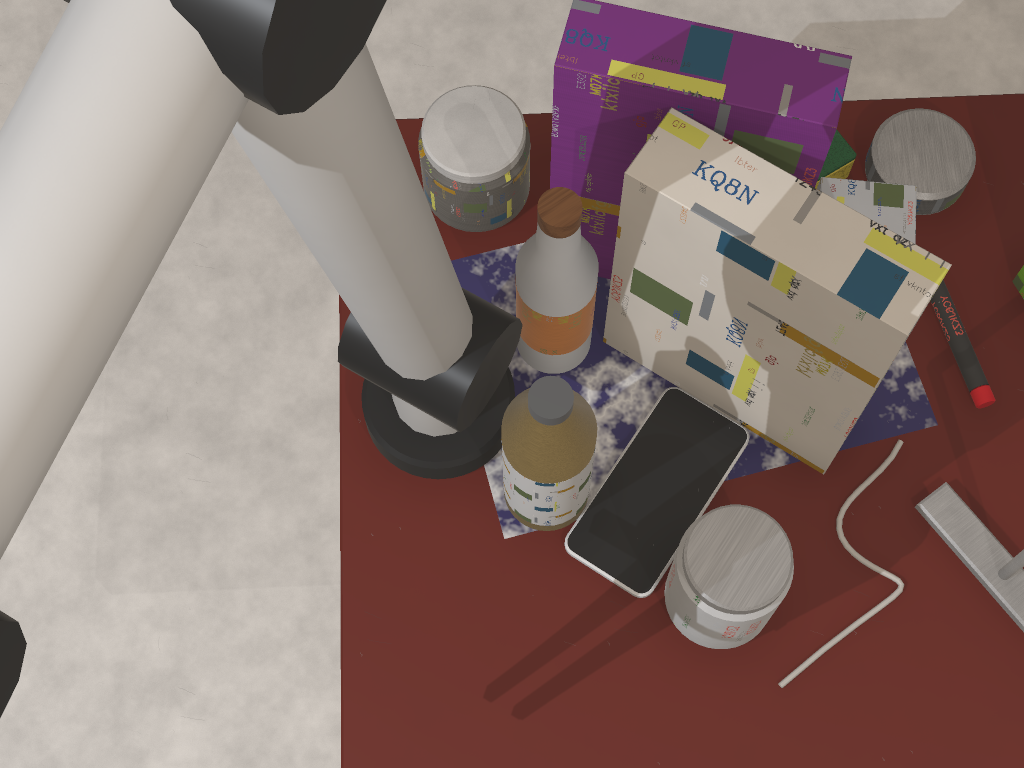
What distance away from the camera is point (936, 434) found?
1.221 meters

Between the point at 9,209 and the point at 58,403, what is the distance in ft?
0.227

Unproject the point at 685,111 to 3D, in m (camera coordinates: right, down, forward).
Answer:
(0.112, -0.176, 1.004)

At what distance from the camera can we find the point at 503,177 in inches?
47.79

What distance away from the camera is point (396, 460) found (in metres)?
1.191

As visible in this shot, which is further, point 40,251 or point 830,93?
point 830,93

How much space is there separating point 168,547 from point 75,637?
0.156 m

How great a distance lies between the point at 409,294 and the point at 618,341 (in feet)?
1.235

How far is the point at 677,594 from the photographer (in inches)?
43.40

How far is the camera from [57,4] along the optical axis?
7.392 ft

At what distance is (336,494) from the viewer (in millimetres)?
1989

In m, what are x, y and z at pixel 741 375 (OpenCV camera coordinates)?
(0.169, -0.006, 1.143)

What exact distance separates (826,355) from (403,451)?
33.5 centimetres

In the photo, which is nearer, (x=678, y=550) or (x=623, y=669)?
(x=678, y=550)

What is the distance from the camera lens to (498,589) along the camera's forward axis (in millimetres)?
1179

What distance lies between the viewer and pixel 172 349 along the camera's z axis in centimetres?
206.1

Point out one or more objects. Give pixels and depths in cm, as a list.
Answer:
- bottle (556, 286): 109.8 cm
- marker (962, 347): 123.0 cm

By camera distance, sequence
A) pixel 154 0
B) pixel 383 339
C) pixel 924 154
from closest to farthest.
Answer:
pixel 154 0
pixel 383 339
pixel 924 154
